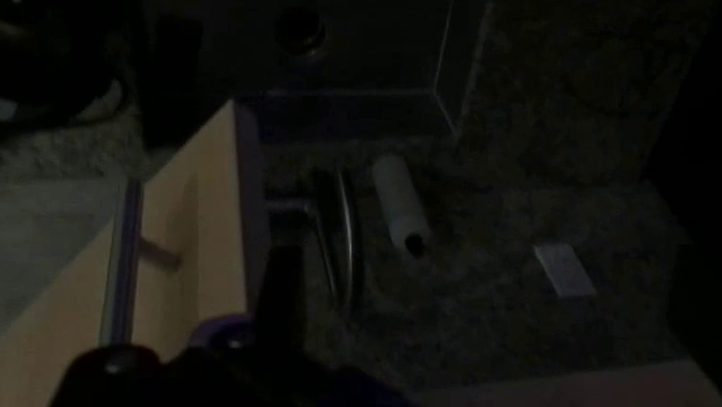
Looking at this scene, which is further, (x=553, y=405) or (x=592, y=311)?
(x=592, y=311)

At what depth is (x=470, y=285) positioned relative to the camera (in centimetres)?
109.2

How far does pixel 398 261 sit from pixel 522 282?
0.670 ft

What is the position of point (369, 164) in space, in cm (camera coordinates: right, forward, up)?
(1.6, 117.7, 6.7)

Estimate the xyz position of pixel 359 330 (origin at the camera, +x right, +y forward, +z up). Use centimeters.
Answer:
(-0.2, 100.6, -18.8)

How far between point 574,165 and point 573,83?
7.34 inches

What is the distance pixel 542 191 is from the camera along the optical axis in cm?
128.1

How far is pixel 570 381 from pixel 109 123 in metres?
0.757

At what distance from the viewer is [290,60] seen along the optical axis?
1.199m

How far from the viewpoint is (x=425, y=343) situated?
1.000 meters

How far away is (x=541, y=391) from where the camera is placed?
60.5cm

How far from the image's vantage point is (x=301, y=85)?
4.035 ft

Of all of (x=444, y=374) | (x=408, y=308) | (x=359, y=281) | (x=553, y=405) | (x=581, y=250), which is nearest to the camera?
(x=553, y=405)

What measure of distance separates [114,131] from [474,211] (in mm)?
620

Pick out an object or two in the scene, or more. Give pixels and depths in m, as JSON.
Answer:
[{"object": "kitchen counter", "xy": [575, 50], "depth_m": 1.093}, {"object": "sink", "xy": [471, 11], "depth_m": 1.078}, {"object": "curved metal faucet", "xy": [351, 236], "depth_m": 0.839}, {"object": "white bottle", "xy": [399, 197], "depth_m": 1.098}]

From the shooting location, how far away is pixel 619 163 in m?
1.281

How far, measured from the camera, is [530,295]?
3.579ft

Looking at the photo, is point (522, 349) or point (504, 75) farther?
point (504, 75)
